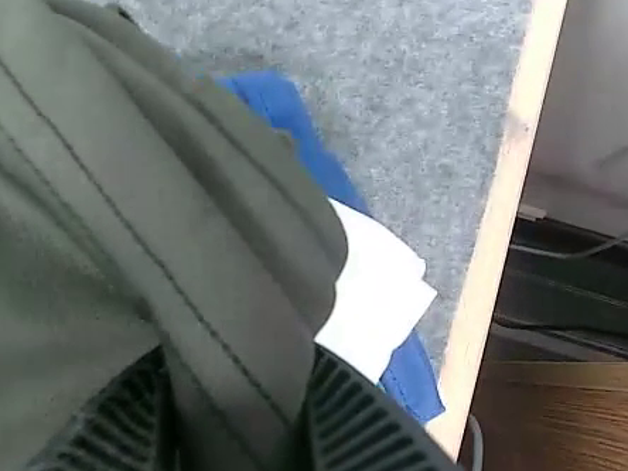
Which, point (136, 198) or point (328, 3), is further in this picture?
point (328, 3)

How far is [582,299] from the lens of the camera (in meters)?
0.929

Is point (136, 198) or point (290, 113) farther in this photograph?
point (290, 113)

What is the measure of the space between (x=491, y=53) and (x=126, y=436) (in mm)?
230

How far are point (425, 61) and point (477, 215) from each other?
0.068 m

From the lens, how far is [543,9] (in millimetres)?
281

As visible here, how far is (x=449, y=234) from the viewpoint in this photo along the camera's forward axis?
10.29 inches

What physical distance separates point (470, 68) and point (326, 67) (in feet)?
0.195

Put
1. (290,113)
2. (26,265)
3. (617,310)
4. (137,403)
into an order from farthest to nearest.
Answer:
(617,310) → (290,113) → (26,265) → (137,403)

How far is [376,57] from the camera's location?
272 mm

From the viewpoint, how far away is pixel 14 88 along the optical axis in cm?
12.4

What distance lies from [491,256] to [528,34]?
0.313 ft

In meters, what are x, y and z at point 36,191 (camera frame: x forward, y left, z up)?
(0.128, 0.056, 0.009)

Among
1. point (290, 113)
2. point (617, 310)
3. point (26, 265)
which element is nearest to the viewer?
point (26, 265)

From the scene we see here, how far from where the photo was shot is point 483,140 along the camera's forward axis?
0.880ft

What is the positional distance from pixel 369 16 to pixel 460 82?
0.047 m

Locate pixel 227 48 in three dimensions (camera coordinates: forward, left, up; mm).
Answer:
(270, 36, 77)

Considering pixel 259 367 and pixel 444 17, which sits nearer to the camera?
pixel 259 367

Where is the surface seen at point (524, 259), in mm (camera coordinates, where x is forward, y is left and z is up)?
(930, -298, -35)

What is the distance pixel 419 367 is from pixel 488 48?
0.447 feet

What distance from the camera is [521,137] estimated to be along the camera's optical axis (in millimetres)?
271

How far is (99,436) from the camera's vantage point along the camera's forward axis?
97 mm

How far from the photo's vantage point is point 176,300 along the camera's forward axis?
0.122 m
